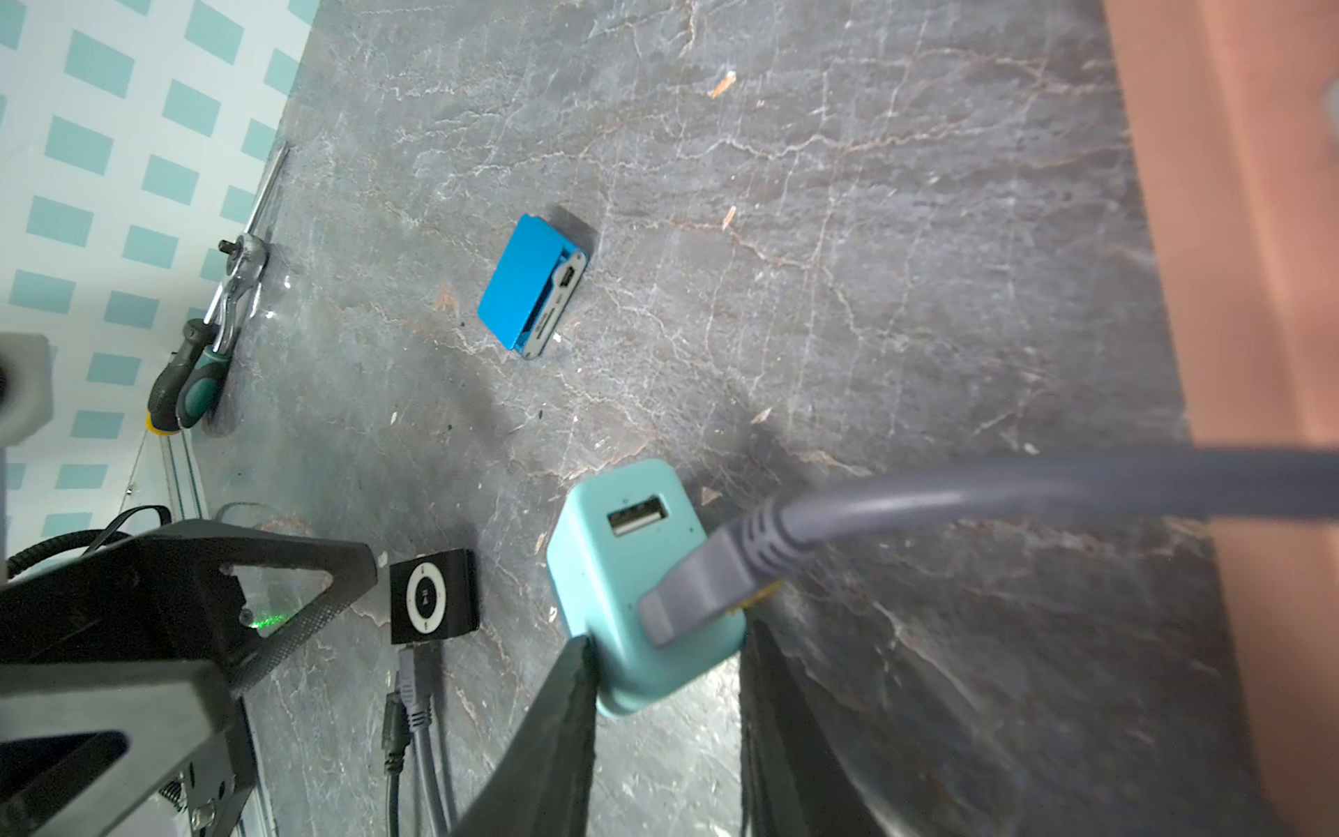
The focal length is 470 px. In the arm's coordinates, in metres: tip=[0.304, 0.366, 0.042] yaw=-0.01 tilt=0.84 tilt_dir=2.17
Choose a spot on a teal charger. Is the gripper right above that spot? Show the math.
Teal charger: at (630, 527)
Where the gripper would land: (661, 672)
Error right in the picture ≈ -0.005 m
Error up in the picture ≈ 0.027 m
Picture right, in the arm's axes = (cos(yaw), sin(yaw)) = (cos(-0.01), sin(-0.01)) = (1.000, -0.010)
Picture up, in the arm's axes = (-sin(yaw), cos(yaw)) = (0.010, 1.000)
Move = error right × picture right + error up × picture up = -0.005 × (1.000, -0.010) + 0.027 × (0.010, 1.000) = (-0.005, 0.027) m
Goal = tip + move = (0.304, 0.366) + (-0.005, 0.027) = (0.299, 0.393) m
Length of the move = √((-0.005)² + 0.027²) = 0.027 m
Lined up (within 0.02 m)? 0.027 ≥ 0.02, so no
